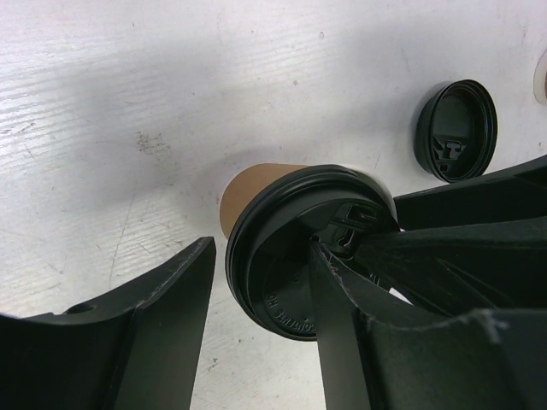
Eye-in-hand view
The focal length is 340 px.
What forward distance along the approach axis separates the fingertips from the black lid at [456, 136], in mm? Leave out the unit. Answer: 171
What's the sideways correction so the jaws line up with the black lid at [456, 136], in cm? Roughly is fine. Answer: right: 18
